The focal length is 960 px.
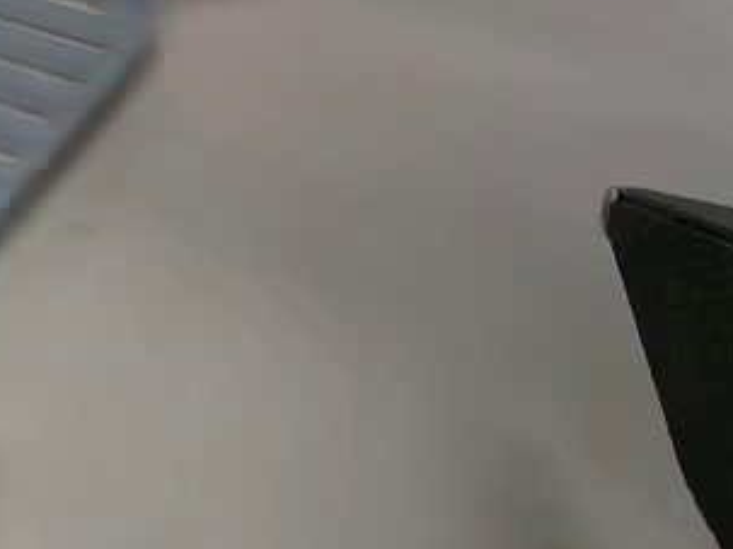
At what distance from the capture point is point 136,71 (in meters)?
0.171

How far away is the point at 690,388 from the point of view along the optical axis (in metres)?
0.094

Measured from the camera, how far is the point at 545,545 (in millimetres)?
115

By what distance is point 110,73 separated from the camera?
16.9cm

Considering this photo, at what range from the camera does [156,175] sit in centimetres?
15.4

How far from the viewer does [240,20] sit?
0.603 feet

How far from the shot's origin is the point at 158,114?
16.4 centimetres
